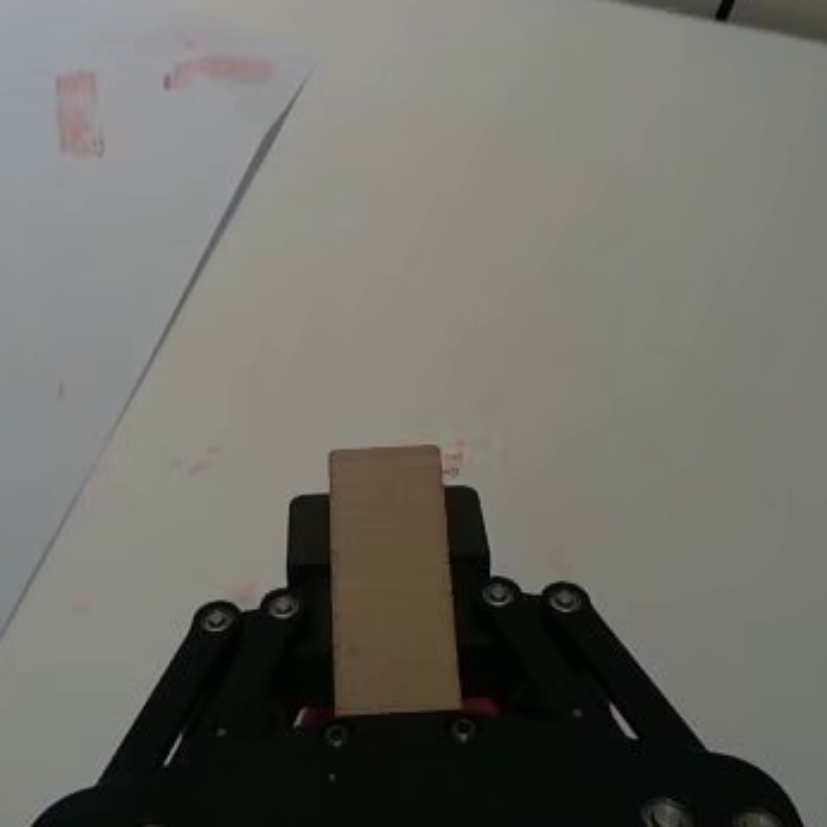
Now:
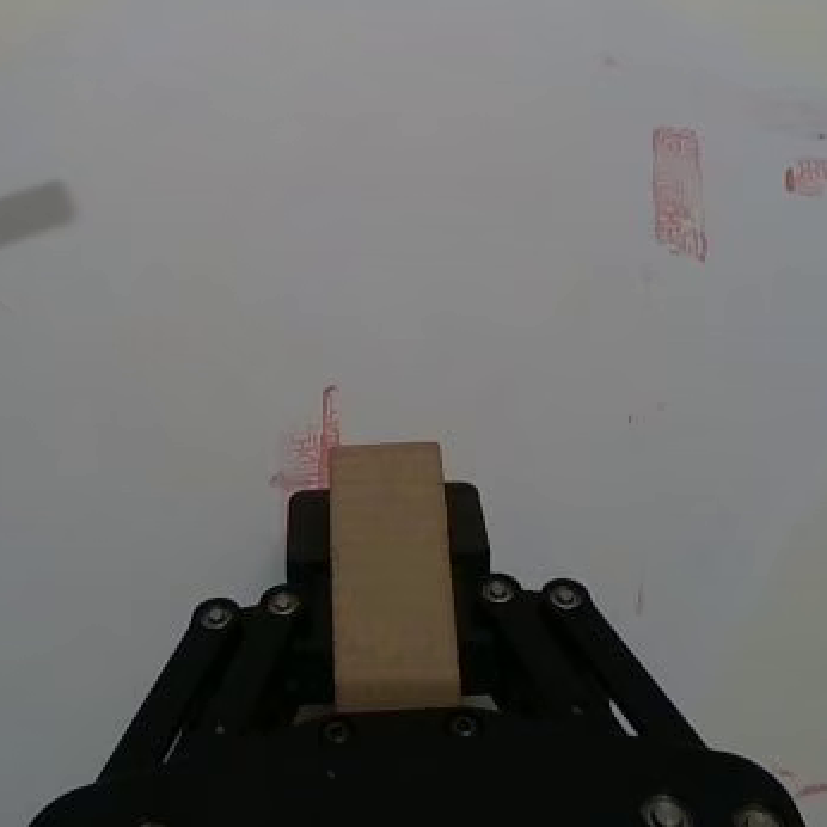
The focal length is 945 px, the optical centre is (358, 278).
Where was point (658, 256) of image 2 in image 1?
[64, 162]
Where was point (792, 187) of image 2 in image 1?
[169, 86]
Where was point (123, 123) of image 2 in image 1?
out of view
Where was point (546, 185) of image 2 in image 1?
out of view
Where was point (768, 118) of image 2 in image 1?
[148, 45]
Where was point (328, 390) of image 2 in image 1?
out of view
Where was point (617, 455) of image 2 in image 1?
[40, 303]
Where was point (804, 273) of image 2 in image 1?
[183, 141]
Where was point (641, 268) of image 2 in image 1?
[51, 174]
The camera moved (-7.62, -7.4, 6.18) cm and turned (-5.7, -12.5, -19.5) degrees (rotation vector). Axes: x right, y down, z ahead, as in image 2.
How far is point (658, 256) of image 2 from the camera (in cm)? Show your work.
Match in image 1: (64, 162)
Lens distortion: small
Without the rotation = (64, 162) rotated by (5.7, 12.5, 19.5) degrees = (341, 16)
Shift in x = 341 - 658 = -317 px
Pixels from centre = 341 - 358 = -17 px
Depth = (focal length * move right - pixels from centre * move ahead) / shift = (945 * (-7.62) - (-17) * 6.18) / (-317) = (-7200.9 - (-105.06)) / (-317) = -7095.84 / (-317) = 22.4 cm
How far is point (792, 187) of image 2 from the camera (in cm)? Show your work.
Match in image 1: (169, 86)
Lens distortion: small
Without the rotation = (169, 86) rotated by (5.7, 12.5, 19.5) degrees = (463, -28)
Shift in x = 463 - 792 = -329 px
Pixels from centre = 463 - 358 = 105 px
Depth = (focal length * move right - pixels from centre * move ahead) / shift = (945 * (-7.62) - 105 * 6.18) / (-329) = (-7200.9 - 648.9) / (-329) = -7849.8 / (-329) = 23.9 cm
